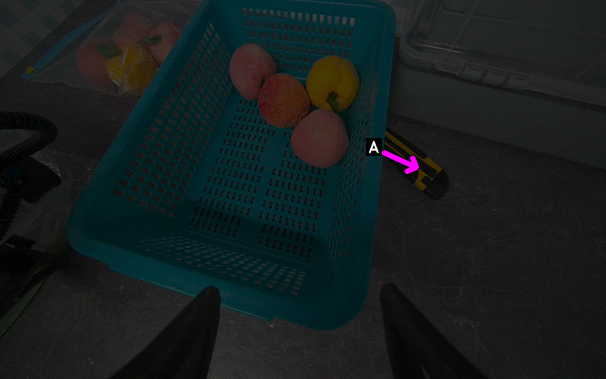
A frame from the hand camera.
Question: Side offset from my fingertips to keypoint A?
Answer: 155 mm right

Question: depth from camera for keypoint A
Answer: 282 mm

